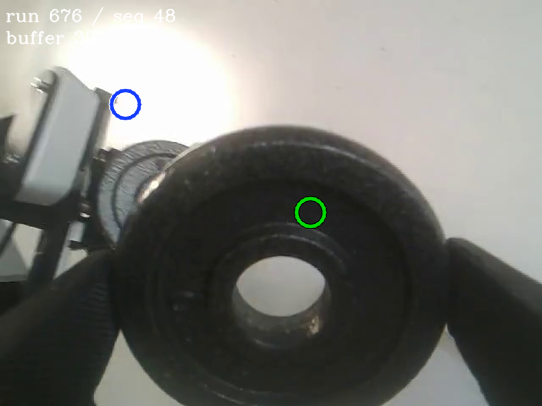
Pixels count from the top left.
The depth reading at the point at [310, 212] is 9 centimeters.
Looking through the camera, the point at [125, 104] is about 62 centimeters away.
